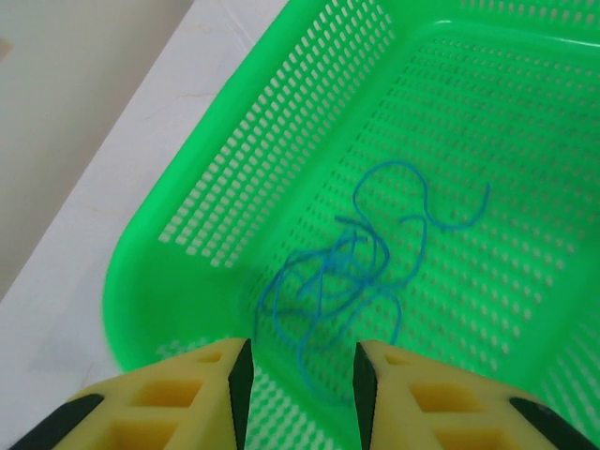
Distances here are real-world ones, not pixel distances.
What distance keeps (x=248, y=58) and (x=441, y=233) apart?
17.3 cm

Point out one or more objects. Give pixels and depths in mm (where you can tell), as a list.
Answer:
- blue wire [346,271]
- green basket [140,245]: 237 mm

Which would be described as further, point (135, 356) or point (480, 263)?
point (480, 263)

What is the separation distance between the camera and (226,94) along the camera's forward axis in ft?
0.784

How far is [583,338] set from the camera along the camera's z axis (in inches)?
7.10

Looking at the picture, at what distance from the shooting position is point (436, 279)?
0.238 m

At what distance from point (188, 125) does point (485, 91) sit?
29.1cm

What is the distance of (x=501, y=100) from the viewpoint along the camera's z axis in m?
0.260

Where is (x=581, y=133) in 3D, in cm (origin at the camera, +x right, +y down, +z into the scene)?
(17.9, -5.8, 23.1)

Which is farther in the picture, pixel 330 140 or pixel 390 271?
pixel 330 140

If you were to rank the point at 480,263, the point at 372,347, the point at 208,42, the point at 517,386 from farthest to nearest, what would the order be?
the point at 208,42 → the point at 480,263 → the point at 517,386 → the point at 372,347

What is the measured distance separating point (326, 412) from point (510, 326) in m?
0.123

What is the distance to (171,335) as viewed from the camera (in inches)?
9.20

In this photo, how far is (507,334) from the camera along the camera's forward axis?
21.3cm

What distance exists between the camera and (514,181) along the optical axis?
0.238 m

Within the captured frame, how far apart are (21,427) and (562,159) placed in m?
0.513

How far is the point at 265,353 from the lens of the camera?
0.265 m

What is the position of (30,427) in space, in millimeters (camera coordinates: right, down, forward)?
(-257, 194, 350)
